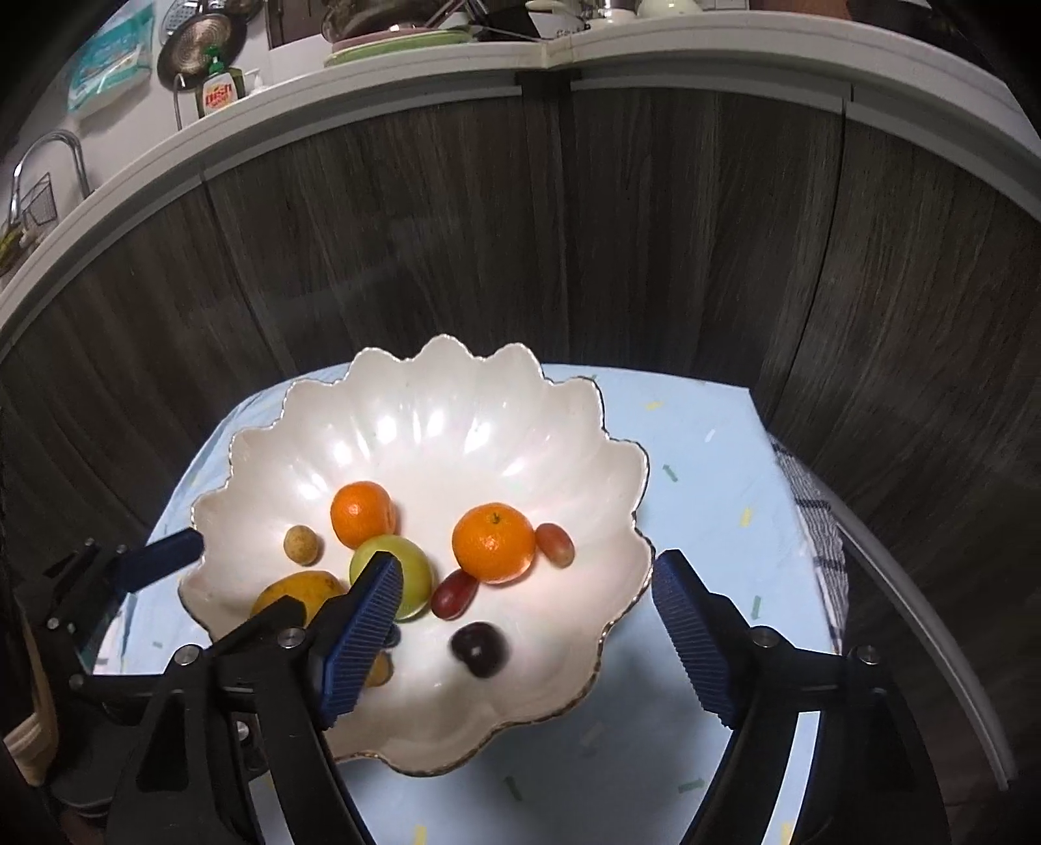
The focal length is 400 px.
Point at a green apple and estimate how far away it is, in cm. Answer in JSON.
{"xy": [417, 573], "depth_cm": 19.8}
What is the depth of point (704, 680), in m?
0.071
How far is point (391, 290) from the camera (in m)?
0.470
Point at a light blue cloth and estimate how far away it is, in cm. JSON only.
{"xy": [623, 769], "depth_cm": 14.9}
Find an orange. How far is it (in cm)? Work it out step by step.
Pixel: (493, 538)
Endpoints: (456, 558), (532, 527)
Size in the image = sqrt((532 - 456)^2 + (558 - 527)^2) = 82 px
True size: about 4.5 cm
Distance = focal length * true size / size in the image = 400 * 4.5 / 82 = 22.0 cm
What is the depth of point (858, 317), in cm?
20.6
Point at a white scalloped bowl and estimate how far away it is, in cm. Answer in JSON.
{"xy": [453, 429], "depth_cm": 29.3}
